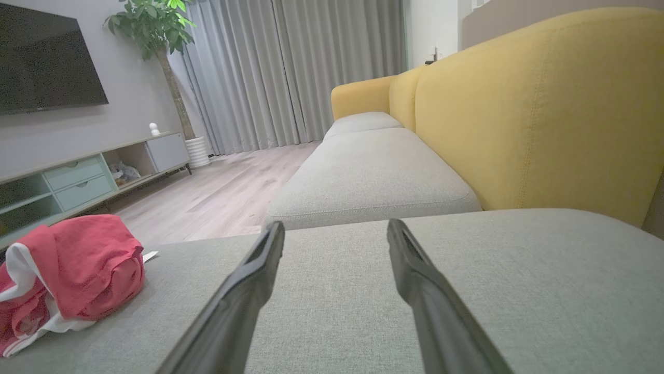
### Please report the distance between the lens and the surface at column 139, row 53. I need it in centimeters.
Approximately 272.2 cm.

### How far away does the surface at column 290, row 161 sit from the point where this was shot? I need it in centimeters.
I'd estimate 271.8 cm.

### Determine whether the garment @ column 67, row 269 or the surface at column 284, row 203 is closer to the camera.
The garment @ column 67, row 269 is closer to the camera.

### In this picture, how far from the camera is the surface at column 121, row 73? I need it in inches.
About 98.1 in.

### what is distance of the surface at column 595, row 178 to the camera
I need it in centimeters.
48.9 cm from the camera.

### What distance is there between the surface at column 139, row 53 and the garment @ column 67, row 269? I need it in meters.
The distance is about 3.511 m.

